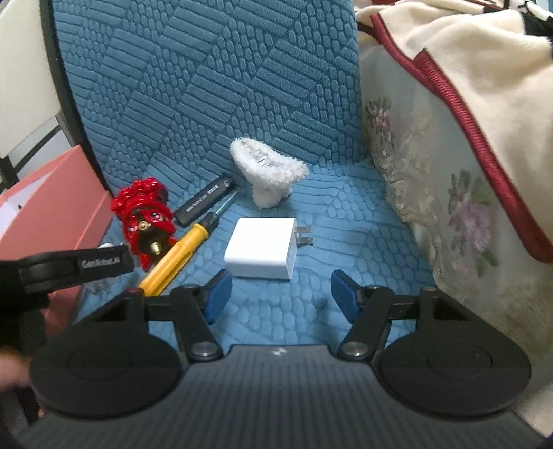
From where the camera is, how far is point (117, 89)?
24.9 cm

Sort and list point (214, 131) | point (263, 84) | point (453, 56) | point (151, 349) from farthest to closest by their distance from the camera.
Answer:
point (214, 131), point (263, 84), point (453, 56), point (151, 349)

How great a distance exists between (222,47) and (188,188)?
0.615ft

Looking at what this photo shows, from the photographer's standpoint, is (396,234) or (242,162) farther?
(242,162)

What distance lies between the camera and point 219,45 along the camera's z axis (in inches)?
9.16

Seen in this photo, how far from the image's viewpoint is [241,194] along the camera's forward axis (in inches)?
12.42

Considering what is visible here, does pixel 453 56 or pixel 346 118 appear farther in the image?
pixel 346 118

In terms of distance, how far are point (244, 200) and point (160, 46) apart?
21.8cm

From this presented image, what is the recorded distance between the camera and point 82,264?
0.114 metres

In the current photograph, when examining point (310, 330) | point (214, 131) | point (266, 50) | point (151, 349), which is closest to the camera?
point (151, 349)

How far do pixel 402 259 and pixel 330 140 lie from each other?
0.172m

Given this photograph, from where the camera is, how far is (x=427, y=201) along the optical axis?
0.201m

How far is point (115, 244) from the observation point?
287mm

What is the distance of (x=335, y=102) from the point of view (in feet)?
0.898

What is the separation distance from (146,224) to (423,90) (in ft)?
0.925

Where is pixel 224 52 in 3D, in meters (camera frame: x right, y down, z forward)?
(-0.063, -0.181, 0.238)

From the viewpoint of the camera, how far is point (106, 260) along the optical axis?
0.451 feet

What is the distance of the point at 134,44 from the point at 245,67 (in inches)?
5.64

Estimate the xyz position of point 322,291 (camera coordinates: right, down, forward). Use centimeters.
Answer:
(3.4, 6.2, 19.9)

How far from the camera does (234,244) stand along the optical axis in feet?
0.708

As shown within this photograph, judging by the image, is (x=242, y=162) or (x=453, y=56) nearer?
(x=453, y=56)

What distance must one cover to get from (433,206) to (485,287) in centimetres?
9.6

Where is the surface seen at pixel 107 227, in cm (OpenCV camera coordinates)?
(-25.4, 1.8, 31.5)
